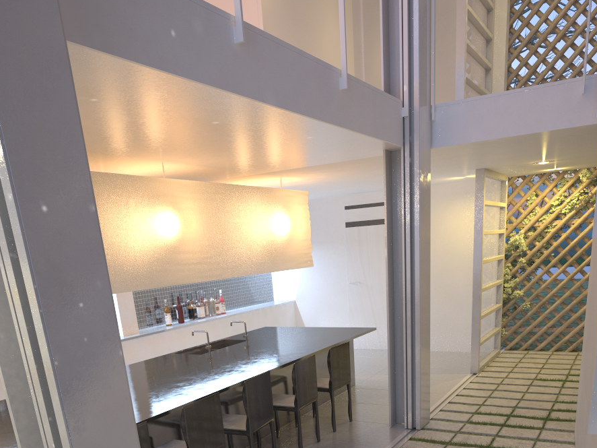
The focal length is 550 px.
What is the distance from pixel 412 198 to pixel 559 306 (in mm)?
4952

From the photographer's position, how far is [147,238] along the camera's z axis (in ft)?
7.66

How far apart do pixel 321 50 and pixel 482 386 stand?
2.05m

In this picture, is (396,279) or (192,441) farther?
(396,279)

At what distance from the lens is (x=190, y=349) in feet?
10.1

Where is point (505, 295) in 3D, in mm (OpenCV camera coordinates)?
(1548, 501, 4233)

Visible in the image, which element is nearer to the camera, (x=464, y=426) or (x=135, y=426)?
(x=135, y=426)

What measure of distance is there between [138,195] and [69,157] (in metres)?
1.35

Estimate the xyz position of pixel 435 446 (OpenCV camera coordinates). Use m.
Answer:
(0.60, 0.91, 2.24)

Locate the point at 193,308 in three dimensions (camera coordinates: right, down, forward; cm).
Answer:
(-75, 58, 405)

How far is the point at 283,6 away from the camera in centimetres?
321

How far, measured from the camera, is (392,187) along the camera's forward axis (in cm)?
265

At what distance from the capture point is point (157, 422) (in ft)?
6.46

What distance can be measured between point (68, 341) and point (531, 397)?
266 cm

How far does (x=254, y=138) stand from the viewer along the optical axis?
2146 millimetres

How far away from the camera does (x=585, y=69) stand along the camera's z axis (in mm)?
2361

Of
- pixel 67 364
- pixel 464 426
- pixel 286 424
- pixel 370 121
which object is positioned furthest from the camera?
pixel 286 424

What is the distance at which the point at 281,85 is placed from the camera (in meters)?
1.75

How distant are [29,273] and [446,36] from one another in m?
4.02

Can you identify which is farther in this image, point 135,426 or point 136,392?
point 136,392

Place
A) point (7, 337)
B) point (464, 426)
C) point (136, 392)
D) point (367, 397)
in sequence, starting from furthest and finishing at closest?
point (367, 397) → point (464, 426) → point (136, 392) → point (7, 337)

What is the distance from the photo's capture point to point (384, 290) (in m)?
4.64

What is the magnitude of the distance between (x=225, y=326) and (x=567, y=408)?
246 centimetres
